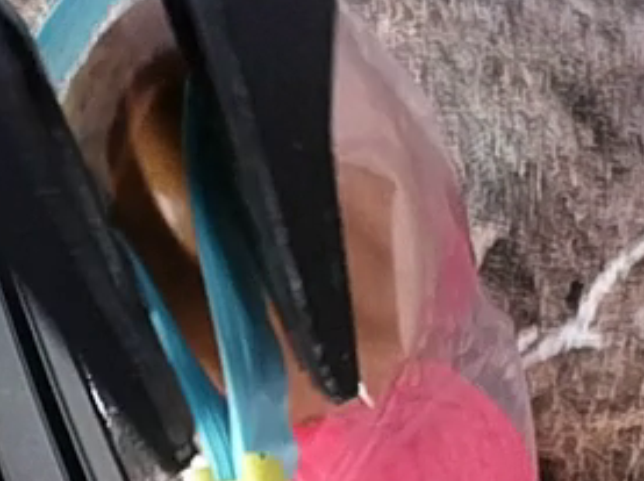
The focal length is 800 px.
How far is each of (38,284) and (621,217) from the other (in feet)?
0.627

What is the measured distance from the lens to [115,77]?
0.096 m

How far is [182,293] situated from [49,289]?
2.0 cm

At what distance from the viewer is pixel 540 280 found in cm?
22.4

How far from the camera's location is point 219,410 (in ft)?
0.290

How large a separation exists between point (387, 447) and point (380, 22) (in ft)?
0.576

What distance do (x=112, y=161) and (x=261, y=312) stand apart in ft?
0.085

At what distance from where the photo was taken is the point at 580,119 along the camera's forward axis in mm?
240

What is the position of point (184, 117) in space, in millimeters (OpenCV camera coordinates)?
(-16, -14, 90)

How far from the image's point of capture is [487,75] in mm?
254

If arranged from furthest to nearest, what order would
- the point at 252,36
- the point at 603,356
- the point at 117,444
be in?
the point at 117,444
the point at 603,356
the point at 252,36

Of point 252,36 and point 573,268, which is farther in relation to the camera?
point 573,268

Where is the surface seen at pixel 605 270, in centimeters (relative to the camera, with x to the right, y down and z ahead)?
(8.2, 0.9, 22.1)

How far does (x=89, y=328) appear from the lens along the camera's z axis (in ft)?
0.255

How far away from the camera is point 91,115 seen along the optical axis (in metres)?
0.096

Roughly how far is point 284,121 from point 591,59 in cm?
20.1

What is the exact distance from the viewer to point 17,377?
25.0cm

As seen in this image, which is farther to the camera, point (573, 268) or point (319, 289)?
point (573, 268)

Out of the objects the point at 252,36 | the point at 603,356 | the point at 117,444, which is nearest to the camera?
the point at 252,36

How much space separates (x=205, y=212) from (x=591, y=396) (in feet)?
0.506

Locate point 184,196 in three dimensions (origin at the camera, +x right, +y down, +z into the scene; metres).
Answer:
(-0.016, -0.005, 0.093)

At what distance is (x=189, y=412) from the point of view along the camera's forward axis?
8.7cm
